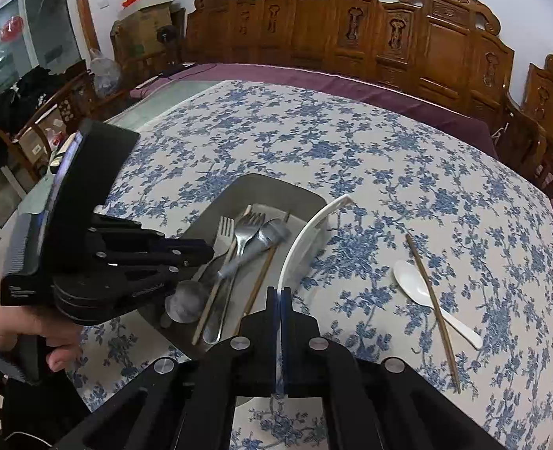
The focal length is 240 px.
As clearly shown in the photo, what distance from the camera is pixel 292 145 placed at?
1.398ft

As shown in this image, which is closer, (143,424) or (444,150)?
(143,424)

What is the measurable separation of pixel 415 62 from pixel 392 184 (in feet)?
3.185

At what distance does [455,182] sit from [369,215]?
0.710 feet

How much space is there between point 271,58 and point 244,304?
1444 mm

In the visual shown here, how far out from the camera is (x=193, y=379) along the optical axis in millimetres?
65

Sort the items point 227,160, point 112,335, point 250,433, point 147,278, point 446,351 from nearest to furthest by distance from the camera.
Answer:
point 147,278 → point 250,433 → point 446,351 → point 112,335 → point 227,160

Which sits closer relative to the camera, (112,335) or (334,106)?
(112,335)

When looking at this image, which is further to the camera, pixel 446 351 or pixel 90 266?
pixel 446 351

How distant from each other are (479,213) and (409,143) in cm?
20.5

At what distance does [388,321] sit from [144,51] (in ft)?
6.732

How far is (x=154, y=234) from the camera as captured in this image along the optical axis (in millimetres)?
192

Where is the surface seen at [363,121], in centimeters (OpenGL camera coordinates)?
(19.4, 23.3, -48.4)

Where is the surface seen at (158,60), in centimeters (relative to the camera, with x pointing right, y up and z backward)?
(-87.3, 122.4, -133.7)

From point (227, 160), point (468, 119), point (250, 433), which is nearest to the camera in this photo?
point (250, 433)

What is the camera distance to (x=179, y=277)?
0.155m

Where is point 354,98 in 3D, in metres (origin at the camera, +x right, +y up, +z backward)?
(0.311, 0.508, -0.845)

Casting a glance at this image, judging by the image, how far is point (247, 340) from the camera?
0.262ft

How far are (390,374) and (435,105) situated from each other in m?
1.179

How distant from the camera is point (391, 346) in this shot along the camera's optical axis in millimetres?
205

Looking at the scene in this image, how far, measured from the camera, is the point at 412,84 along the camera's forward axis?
0.884 m

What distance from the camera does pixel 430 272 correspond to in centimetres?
25.2

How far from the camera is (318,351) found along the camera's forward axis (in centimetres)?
7.3
